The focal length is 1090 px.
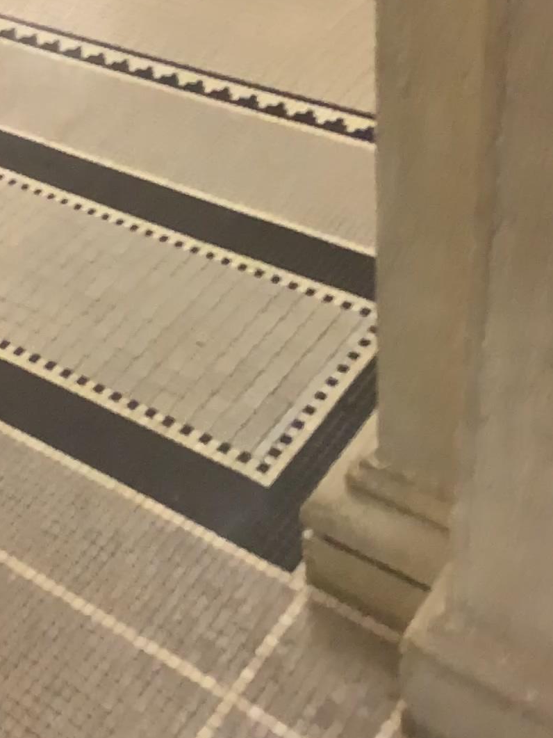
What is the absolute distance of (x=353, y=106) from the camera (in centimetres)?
256

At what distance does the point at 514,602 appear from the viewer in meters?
1.21

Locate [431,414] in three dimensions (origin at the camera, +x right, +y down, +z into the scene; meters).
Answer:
(0.19, 0.06, 1.37)

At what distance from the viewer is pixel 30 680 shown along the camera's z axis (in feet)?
5.13

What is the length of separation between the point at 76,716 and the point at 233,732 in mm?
219

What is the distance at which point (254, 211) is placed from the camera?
2.30 metres

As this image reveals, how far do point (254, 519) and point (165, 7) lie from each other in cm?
178

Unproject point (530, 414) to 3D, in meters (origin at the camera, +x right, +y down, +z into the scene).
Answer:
(0.23, 0.04, 1.01)

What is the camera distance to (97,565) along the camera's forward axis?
5.59 ft

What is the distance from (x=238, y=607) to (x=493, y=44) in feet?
3.47

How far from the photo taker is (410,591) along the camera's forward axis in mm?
1528

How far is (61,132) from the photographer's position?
260 centimetres

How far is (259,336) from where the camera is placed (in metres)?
2.02

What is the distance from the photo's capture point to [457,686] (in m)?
1.35

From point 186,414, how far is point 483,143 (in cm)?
114

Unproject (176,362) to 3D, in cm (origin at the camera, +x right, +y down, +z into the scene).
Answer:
(-18, -1, 200)
